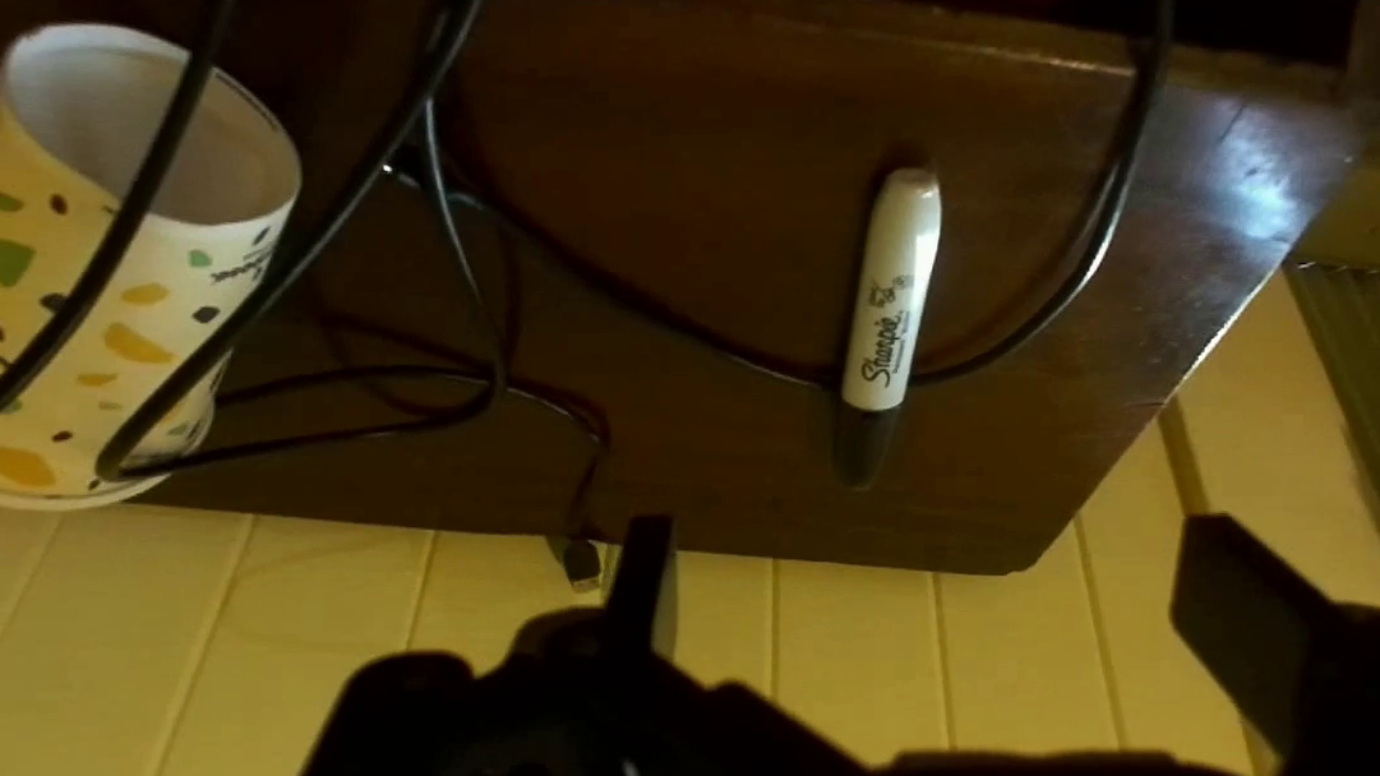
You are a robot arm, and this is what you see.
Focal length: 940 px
I'm curious how wide the dark-capped Sharpie marker at <886, 299> is.
Answer: 2.2 cm
As seen in the photo, which lies farther from the camera: the dark-capped Sharpie marker at <886, 299> or the patterned paper cup at <166, 317>?
Answer: the dark-capped Sharpie marker
What is the true 3D distance from the dark-capped Sharpie marker at <886, 299> to the patterned paper cup at <166, 317>?
Answer: 19.1 cm
